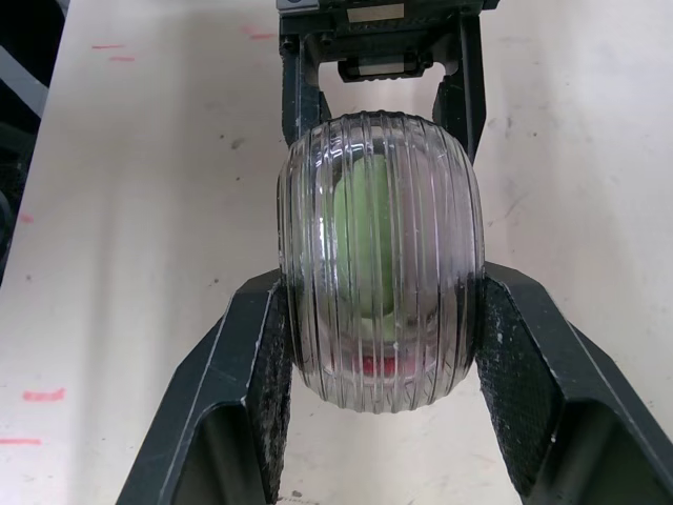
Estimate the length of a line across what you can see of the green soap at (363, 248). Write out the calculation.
Actual span: about 3.2 cm
Endpoints: (360, 158), (366, 317)
Span in the image = sqrt((366 - 360)^2 + (317 - 158)^2) = 159 px
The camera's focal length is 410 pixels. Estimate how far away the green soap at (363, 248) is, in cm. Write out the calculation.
Depth = focal length * actual span / span in the image = 410 * 3.2 / 159 = 8.3 cm
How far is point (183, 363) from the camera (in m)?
0.066
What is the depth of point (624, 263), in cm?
19.4
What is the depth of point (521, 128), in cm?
21.7
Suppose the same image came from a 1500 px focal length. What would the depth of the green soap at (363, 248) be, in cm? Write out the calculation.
Depth = focal length * actual span / span in the image = 1500 * 3.2 / 159 = 30.2 cm
